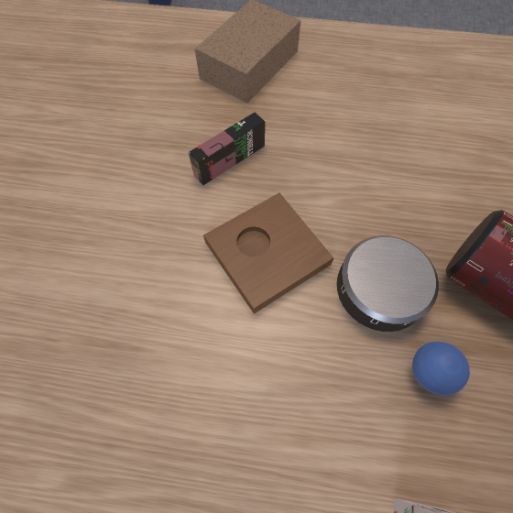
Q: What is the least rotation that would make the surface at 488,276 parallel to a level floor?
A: 63°
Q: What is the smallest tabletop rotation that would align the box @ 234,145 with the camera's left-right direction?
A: 39°
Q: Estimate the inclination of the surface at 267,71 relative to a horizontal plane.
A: 90°
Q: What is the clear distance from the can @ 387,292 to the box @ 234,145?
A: 164mm
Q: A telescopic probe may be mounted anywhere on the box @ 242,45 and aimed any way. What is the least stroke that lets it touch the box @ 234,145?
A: 55mm
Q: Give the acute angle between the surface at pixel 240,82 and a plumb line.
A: 0°
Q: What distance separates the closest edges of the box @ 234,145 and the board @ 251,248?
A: 62mm
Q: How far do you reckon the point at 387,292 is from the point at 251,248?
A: 134mm
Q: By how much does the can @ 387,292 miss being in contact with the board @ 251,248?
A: 10mm
